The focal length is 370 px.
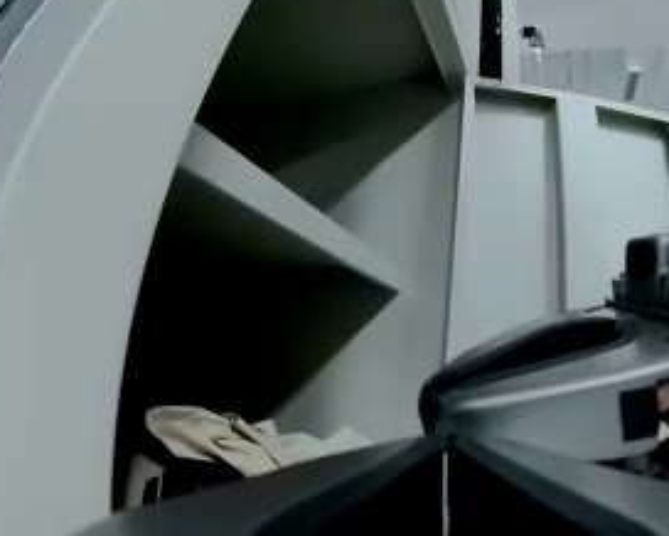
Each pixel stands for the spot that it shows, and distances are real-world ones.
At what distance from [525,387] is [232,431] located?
0.177m

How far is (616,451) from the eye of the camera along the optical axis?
0.084 metres

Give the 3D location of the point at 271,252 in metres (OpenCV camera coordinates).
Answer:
(-0.045, -0.011, 0.272)

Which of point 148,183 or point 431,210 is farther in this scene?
point 431,210

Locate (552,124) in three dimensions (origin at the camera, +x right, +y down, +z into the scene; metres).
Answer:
(0.209, -0.147, 0.310)

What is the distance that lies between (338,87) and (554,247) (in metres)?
0.309

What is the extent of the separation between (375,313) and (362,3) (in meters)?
0.276

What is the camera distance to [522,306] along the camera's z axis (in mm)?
274

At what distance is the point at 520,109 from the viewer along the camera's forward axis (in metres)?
0.323

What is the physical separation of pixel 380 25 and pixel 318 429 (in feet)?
1.223

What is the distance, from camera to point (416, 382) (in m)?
0.290

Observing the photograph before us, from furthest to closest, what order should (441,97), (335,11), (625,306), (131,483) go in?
(441,97) > (335,11) > (131,483) > (625,306)

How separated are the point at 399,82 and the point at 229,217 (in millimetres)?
296

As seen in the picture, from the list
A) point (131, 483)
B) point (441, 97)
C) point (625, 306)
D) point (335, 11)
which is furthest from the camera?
point (441, 97)

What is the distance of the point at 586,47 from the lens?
4.205 feet

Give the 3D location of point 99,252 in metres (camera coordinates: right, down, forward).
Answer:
(-0.044, -0.003, 0.068)

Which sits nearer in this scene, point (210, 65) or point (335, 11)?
point (210, 65)

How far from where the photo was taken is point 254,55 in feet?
1.285

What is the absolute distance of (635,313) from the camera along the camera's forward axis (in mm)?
128

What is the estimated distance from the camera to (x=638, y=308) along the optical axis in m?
0.127

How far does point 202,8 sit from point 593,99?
0.381 metres

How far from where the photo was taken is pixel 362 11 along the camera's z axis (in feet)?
0.971

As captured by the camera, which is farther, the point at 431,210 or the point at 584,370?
the point at 431,210
